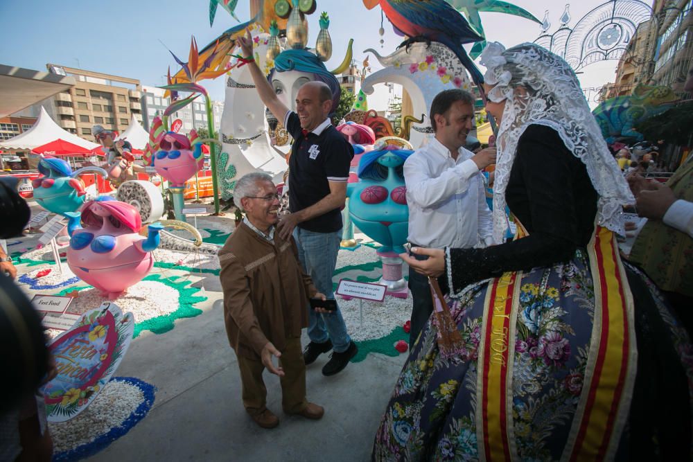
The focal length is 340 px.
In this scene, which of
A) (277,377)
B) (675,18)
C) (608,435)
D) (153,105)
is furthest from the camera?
(153,105)

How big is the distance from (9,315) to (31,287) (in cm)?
462

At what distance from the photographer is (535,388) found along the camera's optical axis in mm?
1021

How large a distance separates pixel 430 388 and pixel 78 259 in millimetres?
3341

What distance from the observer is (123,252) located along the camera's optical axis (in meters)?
3.20

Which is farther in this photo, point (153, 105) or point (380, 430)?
point (153, 105)

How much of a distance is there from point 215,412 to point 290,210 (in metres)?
1.32

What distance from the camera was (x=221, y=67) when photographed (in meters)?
7.68

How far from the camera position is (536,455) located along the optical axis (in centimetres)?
105

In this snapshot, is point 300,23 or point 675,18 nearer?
point 300,23

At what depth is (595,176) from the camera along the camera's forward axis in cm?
105

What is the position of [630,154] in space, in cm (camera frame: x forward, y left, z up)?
(903, -754, 204)

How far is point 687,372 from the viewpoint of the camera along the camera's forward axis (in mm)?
1025

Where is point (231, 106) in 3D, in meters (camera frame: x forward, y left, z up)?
(8.23, 2.77, 3.01)

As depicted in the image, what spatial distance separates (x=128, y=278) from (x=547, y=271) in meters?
3.57

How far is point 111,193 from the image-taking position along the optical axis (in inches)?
273

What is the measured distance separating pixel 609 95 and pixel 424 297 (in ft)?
77.8

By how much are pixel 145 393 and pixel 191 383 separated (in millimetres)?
271

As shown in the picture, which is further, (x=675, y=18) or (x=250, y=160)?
(x=675, y=18)

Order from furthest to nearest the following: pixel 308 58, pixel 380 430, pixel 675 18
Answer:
pixel 675 18 > pixel 308 58 > pixel 380 430

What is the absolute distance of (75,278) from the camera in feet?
13.6

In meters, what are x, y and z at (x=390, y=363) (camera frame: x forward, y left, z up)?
(2.46, -0.32, -0.96)

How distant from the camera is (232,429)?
1.90m
